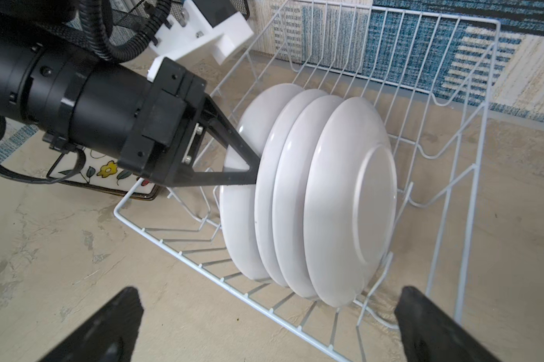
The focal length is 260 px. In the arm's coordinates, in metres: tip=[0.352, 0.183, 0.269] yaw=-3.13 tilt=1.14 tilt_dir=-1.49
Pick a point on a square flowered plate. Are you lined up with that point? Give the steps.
Square flowered plate: pixel (102, 171)
Where the gripper would land, going straight down: (306, 357)
Gap right in the picture ≈ -0.320 m
Gap up in the picture ≈ 0.236 m
Picture right, in the arm's axes = (cos(yaw), sin(yaw)) = (cos(-3.13), sin(-3.13)) = (-1.000, -0.012)
Picture up, in the arm's axes = (-sin(yaw), cos(yaw)) = (0.012, -1.000)
Move = gap right × picture right + gap up × picture up = -0.320 × (-1.000, -0.012) + 0.236 × (0.012, -1.000) = (0.323, -0.232) m
Target = tip + move = (0.352, 0.183) + (0.323, -0.232) = (0.675, -0.049) m
Distance to move = √(0.323² + (-0.232)²) = 0.398 m
Lined up (within 0.02 m)? 0.398 ≥ 0.02, so no
